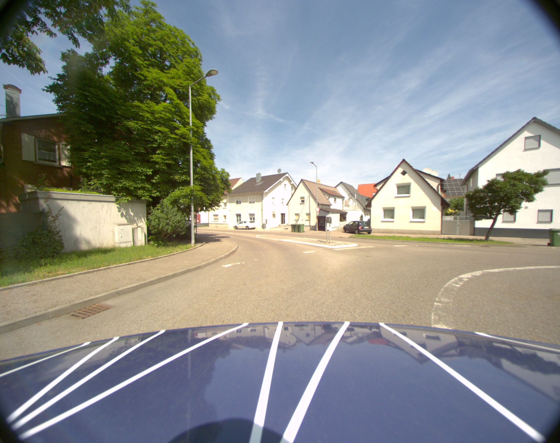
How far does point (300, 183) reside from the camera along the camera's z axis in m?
27.8

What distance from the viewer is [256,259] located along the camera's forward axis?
8.67 meters

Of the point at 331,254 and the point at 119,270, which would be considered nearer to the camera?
the point at 119,270

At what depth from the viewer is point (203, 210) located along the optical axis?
38.5 feet

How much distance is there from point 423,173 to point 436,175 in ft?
17.4

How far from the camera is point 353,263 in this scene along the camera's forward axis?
7.82 meters

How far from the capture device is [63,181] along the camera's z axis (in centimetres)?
1300

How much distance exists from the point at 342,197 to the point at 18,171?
32590mm

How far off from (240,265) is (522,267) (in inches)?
416

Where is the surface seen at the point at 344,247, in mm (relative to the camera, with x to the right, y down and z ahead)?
(3827, 1426, 11808)

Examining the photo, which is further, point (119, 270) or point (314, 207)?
point (314, 207)

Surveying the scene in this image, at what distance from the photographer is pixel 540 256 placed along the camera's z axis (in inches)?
366

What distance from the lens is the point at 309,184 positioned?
2818 centimetres

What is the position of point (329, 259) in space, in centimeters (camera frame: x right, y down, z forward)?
(209, 155, 853)

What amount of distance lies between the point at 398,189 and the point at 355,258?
1577 cm

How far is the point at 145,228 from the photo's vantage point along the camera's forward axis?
10321 mm

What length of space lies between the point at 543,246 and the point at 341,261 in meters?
14.0

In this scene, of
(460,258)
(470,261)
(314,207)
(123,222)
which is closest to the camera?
(470,261)

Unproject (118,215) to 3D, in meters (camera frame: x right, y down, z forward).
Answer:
(-7.72, -0.40, 9.33)

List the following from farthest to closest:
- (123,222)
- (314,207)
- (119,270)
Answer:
(314,207)
(123,222)
(119,270)

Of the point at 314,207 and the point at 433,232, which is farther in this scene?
the point at 314,207

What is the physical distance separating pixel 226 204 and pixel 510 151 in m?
35.8

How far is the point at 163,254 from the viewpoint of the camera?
804 centimetres
